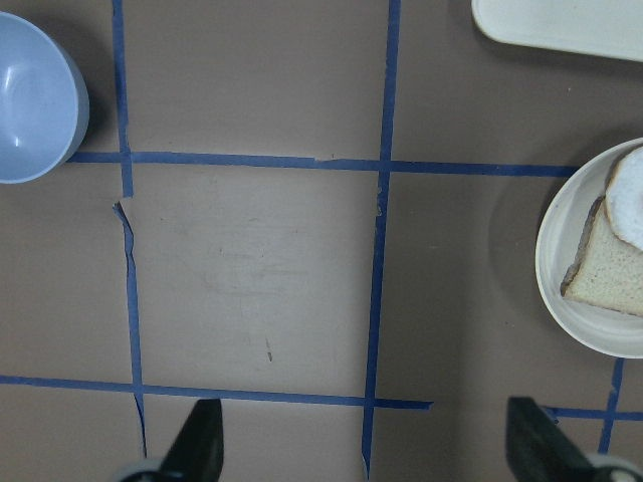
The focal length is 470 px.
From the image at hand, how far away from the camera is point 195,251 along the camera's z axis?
0.45 meters

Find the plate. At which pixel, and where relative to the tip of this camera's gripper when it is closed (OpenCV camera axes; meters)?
(557, 271), offset (0.202, -0.031, 0.268)

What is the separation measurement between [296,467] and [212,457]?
0.41 meters

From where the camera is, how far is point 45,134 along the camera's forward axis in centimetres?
42.6

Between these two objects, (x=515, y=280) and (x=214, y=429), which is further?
(x=515, y=280)

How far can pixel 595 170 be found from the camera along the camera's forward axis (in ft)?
1.31

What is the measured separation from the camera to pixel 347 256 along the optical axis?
0.45 m

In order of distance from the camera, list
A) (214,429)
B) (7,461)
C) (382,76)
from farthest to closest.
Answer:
1. (7,461)
2. (382,76)
3. (214,429)

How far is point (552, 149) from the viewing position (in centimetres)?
41.4

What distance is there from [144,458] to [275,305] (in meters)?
0.23

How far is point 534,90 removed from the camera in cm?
40.4

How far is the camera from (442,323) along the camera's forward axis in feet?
1.49

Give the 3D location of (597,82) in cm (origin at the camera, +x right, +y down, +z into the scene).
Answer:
(23.5, -13.8, 40.0)

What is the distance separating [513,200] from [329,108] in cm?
18.8

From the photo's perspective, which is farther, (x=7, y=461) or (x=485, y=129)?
(x=7, y=461)

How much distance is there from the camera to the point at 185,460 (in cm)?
11.2

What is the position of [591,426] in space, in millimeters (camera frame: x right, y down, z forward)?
(270, 186, 470)

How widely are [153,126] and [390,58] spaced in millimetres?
222
